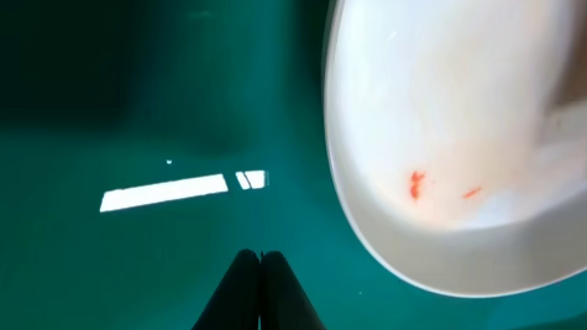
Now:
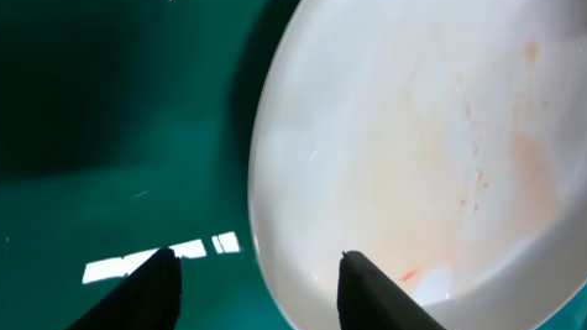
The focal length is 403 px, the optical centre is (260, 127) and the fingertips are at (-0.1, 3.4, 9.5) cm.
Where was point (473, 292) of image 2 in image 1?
[534, 218]
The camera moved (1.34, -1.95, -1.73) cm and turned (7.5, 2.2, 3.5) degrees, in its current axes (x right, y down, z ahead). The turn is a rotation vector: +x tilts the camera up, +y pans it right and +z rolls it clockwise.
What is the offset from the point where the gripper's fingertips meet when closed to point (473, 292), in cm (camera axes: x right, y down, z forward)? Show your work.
Same point in image 1: (534, 218)
Lens distortion: small
Corrected for the turn = (534, 218) rotated by (-7.5, -2.2, -3.5) degrees = (528, 255)
Disparity in x = 528 - 473 = 55 px
Pixels from centre = 528 - 260 = 268 px
Depth = (focal length * move right - pixels from centre * move ahead) / disparity = (403 * 1.34 - 268 * (-1.73)) / 55 = (540.02 - (-463.64)) / 55 = 1003.66 / 55 = 18.2 cm
Right of the camera ≈ 9.8 cm
Down from the camera ≈ 7.5 cm
Offset = (right, down, depth) - fingertips = (9.8, 7.5, 18.2) - (-0.1, 3.4, 9.5) = (9.9, 4.1, 8.7) cm
Would closing now pinch that exact spot? no
